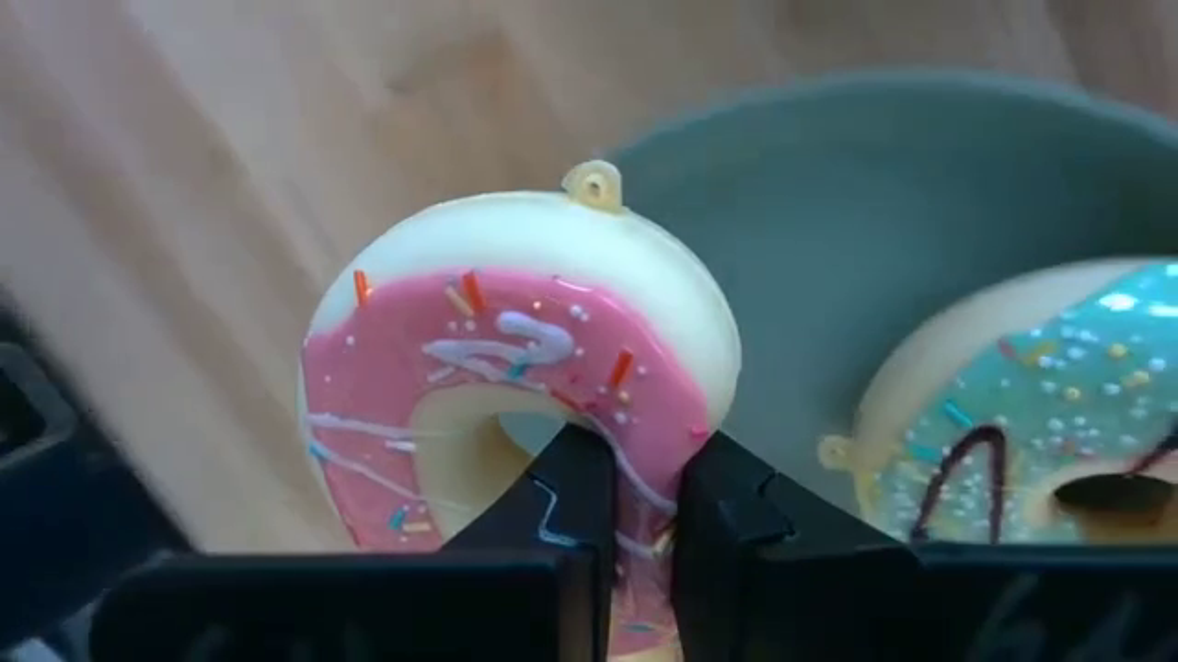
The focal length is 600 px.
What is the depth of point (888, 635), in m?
0.039
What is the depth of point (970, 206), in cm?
11.3
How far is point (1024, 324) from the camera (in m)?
0.093
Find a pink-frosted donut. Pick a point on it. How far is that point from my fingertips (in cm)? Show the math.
Where the fingertips would meet: pixel (644, 434), depth ≈ 10.9 cm
Pink-frosted donut: pixel (516, 387), depth ≈ 8.5 cm
Ahead = object depth - fingertip depth = 8.5 - 10.9 = -2.4 cm
Right of the fingertips ≈ -2.0 cm
Down from the fingertips ≈ -1.1 cm
Distance = √(ahead² + right² + down²) = √((-2.4)² + (-2.0)² + (-1.1)²) = 3.3 cm
